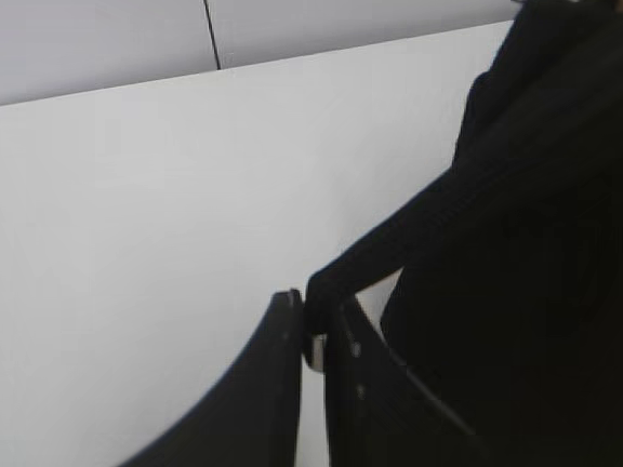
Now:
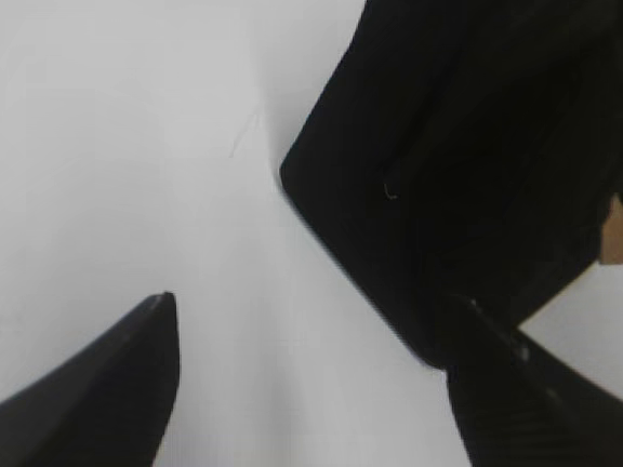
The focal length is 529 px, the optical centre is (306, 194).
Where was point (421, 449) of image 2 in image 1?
out of view
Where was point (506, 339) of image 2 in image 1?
on the gripper
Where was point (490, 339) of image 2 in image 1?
on the gripper
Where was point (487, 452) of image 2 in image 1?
on the gripper
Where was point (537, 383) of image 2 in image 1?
on the gripper
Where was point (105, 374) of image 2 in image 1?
on the gripper
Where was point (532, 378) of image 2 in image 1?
on the gripper
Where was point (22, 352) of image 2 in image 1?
out of view
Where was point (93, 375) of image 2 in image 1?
on the gripper
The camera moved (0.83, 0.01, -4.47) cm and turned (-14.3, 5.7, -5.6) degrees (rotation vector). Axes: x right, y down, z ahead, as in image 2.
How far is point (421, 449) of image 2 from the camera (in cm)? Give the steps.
Same point in image 1: out of view, so can't triangulate
Depth by eye ≈ 22.6 cm
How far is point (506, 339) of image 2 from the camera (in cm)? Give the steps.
Same point in image 1: it moves with the camera, so can't triangulate
Depth by eye ≈ 9.4 cm
